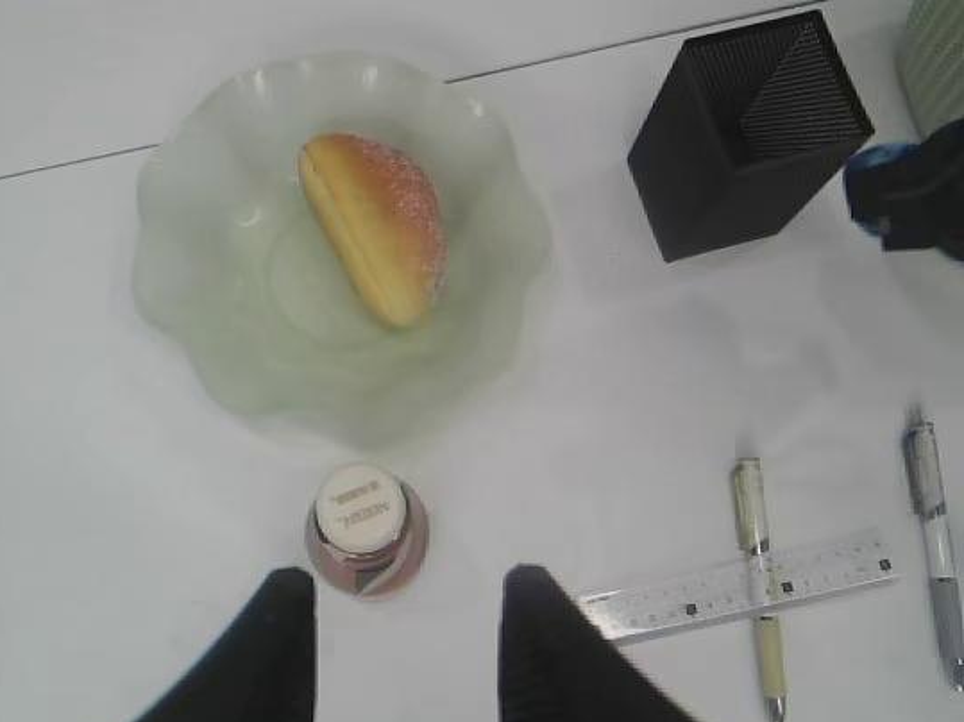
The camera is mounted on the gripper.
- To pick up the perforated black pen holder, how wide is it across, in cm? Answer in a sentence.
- To fit around the perforated black pen holder, the fingers should spread 12.5 centimeters.
